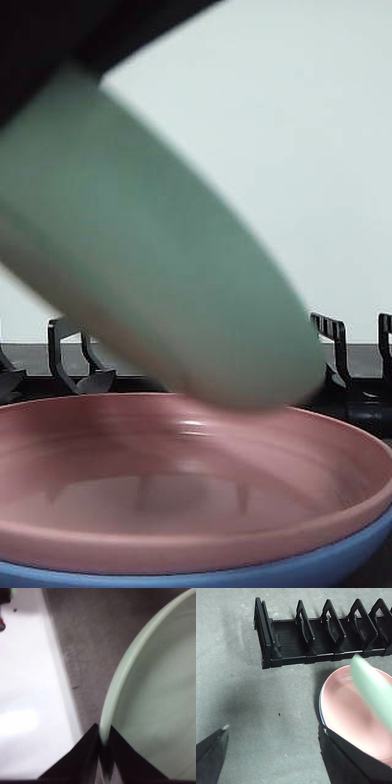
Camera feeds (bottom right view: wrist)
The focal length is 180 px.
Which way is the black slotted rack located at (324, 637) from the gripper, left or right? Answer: Right
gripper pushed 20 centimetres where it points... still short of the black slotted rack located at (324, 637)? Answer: Yes
